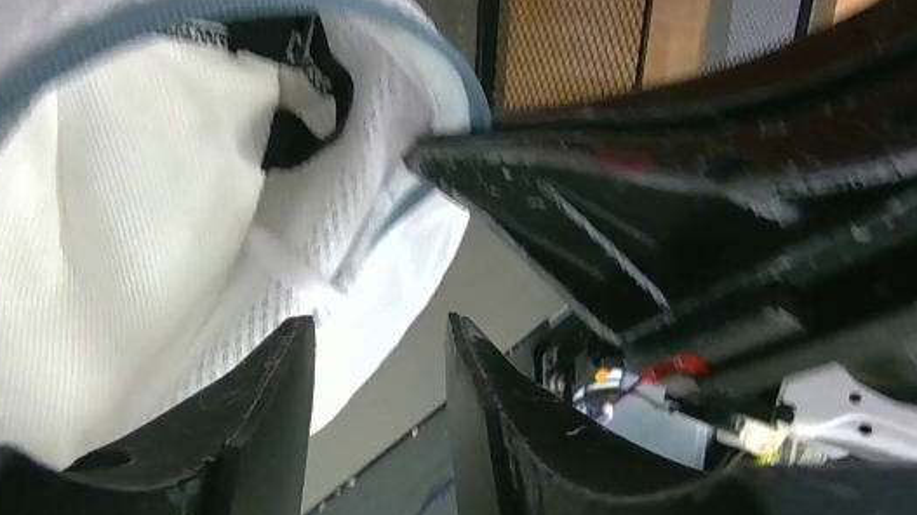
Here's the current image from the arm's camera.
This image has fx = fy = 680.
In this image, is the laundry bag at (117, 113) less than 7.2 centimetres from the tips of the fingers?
no
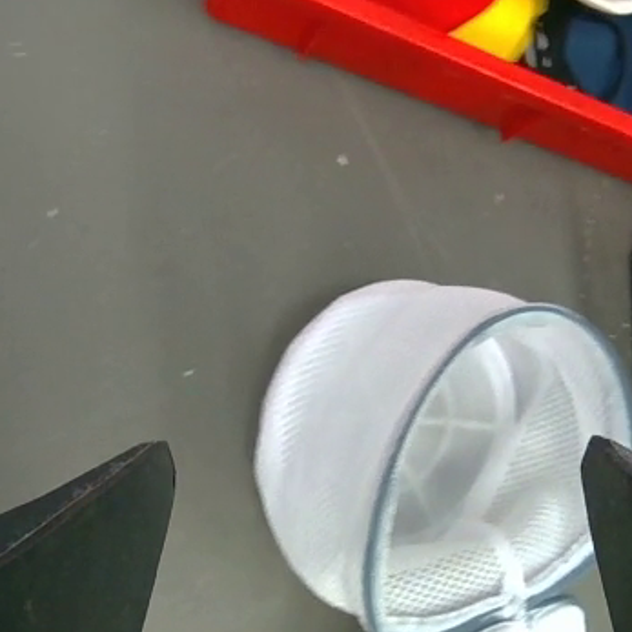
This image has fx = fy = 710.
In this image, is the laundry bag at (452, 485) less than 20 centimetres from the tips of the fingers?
no
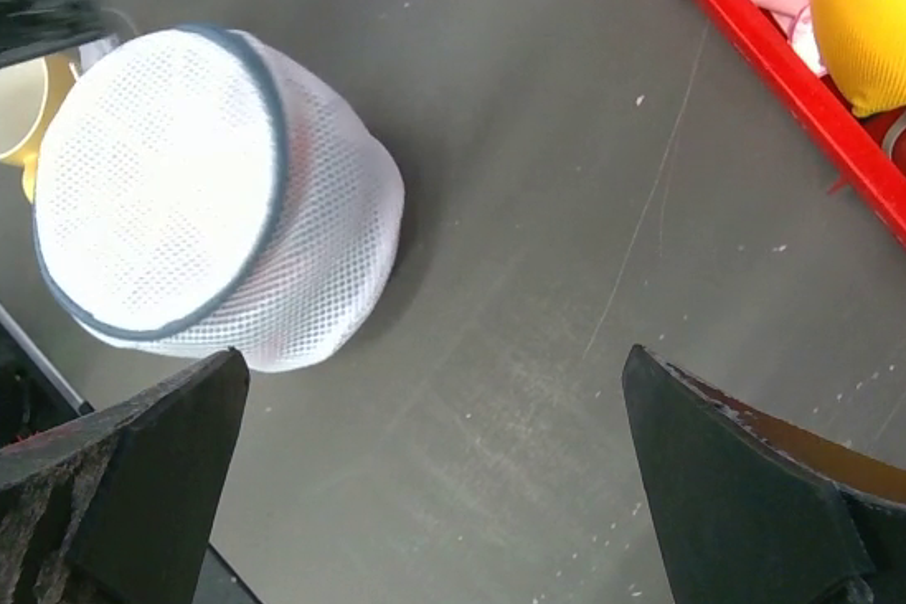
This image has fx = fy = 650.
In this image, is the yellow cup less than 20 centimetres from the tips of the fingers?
no
